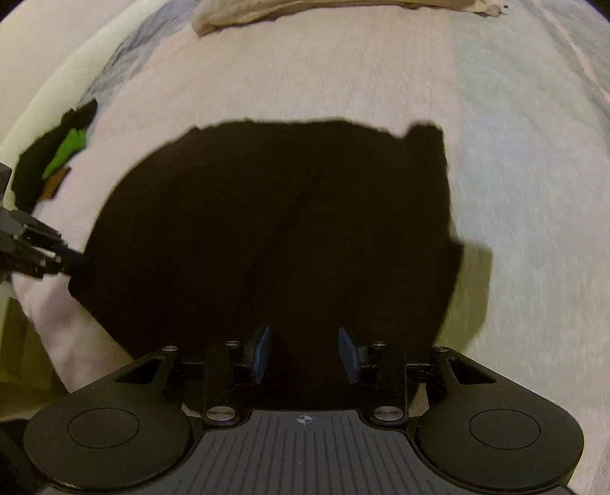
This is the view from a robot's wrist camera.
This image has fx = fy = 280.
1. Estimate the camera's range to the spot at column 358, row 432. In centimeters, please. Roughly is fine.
5 centimeters
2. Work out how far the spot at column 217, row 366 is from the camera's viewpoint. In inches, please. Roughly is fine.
3 inches
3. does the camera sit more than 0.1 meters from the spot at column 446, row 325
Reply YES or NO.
YES
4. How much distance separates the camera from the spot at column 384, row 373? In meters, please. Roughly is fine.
0.08 meters
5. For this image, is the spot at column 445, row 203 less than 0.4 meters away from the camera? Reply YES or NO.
YES
